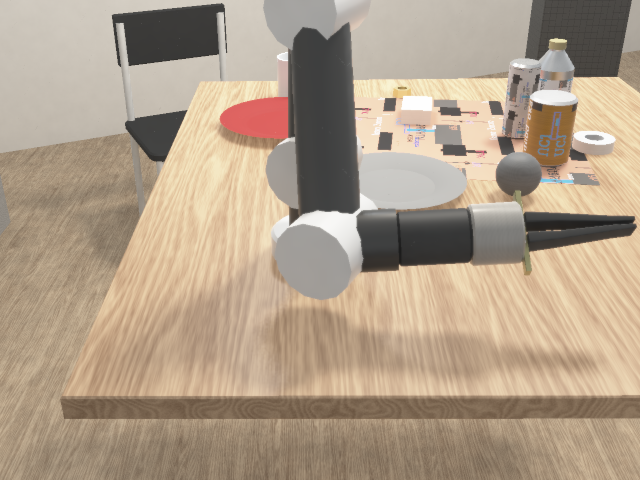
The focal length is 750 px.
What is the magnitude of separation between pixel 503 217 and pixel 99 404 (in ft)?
1.465

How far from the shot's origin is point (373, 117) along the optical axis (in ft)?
4.798

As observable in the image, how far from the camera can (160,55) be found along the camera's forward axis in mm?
2762

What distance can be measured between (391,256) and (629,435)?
4.918 feet

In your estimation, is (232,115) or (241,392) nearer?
(241,392)

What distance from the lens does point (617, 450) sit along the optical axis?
6.359 feet

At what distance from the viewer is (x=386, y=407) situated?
738 mm

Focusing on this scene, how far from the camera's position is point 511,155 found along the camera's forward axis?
43.93 inches

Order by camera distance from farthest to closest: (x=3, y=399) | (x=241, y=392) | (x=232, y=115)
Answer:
(x=3, y=399) > (x=232, y=115) > (x=241, y=392)

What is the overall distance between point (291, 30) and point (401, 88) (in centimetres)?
80.8

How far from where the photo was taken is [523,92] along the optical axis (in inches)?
51.52

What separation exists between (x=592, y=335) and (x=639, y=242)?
249 mm

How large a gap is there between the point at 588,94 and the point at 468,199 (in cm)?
61.9

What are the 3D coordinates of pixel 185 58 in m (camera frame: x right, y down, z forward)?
(-0.509, -0.687, 2.814)

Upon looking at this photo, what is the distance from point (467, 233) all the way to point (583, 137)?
2.094 ft

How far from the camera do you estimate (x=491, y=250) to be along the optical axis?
0.771 meters

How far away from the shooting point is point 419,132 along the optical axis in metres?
1.387

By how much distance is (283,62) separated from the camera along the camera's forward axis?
1.511 m

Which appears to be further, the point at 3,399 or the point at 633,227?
the point at 3,399

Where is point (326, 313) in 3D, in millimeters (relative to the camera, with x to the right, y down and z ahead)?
(7, 84, 859)

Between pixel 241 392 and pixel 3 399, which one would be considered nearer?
pixel 241 392

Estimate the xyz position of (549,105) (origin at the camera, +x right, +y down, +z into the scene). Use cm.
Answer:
(36.0, -21.1, 119.0)

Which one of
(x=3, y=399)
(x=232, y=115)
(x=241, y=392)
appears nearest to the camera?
(x=241, y=392)
